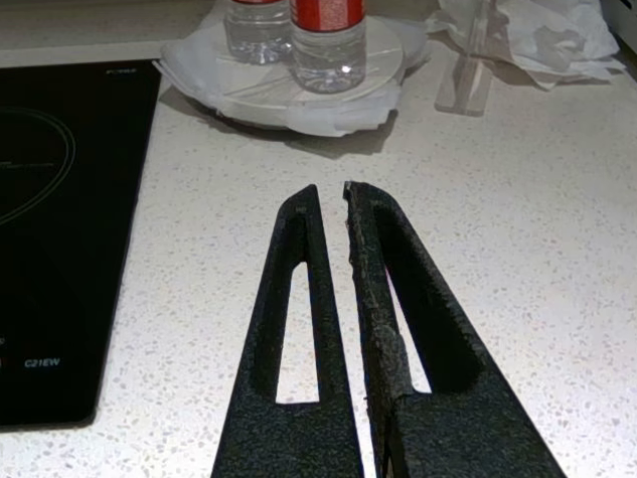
Give the 3D distance separating the spot at pixel [513, 212] and the spot at pixel [559, 234]. Measure in centimetres. 3.6 cm.
which one closer to camera, the spot at pixel [513, 212] or the spot at pixel [395, 46]? The spot at pixel [513, 212].
How far away from the viewer does the spot at pixel [509, 156] sit? Measure in centimetres. 54.2 cm.
What depth does the camera see the spot at pixel [139, 441] at? Measure in centimetres. 35.3 cm.
Give me the range from the camera to the spot at pixel [559, 234]. Measure in centimetres. 47.4 cm.
In this picture, how far from the camera is the spot at pixel [242, 308]? Measure in centimetres. 42.0 cm.
How far are the spot at pixel [139, 441] and the spot at pixel [509, 156] from each other? Measure in centimetres. 36.4 cm.
From the camera, how far is the spot at pixel [616, 207]? Measure in centimetres. 49.4 cm.
